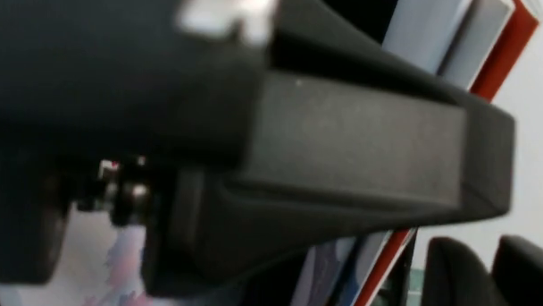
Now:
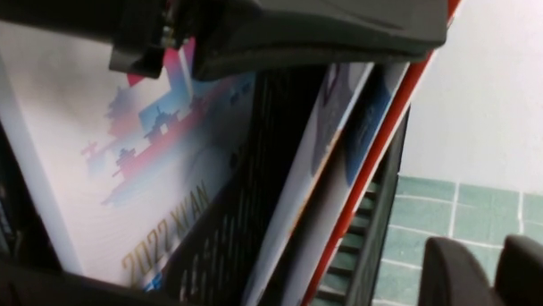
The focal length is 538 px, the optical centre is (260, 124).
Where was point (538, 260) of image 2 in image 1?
on the gripper
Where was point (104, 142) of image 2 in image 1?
[102, 294]
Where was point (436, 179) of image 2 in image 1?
hidden
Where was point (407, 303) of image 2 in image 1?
out of view
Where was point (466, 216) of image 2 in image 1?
out of view
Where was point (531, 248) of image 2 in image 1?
on the gripper
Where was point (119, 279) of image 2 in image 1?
out of view
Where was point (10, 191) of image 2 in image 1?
out of view
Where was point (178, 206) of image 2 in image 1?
out of view
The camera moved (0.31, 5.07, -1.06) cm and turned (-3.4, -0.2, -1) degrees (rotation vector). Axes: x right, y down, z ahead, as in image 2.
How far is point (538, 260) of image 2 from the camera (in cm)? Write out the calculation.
Same point in image 1: it moves with the camera, so can't triangulate
Estimated depth ≈ 9.9 cm
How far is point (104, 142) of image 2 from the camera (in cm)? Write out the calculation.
Same point in image 1: (102, 294)
Lens distortion: small
With the camera's turn undone = (102, 294) rotated by (3.4, 0.2, 1) degrees = (104, 257)
Disparity in y = 257 - 142 = 115 px
Pixels from centre = 257 - 124 = 133 px
Depth = (focal length · move down - pixels from centre · move ahead) / disparity = (538 · 5.07 - 133 · (-1.06)) / 115 = (2727.66 - (-140.98)) / 115 = 2868.64 / 115 = 24.9 cm
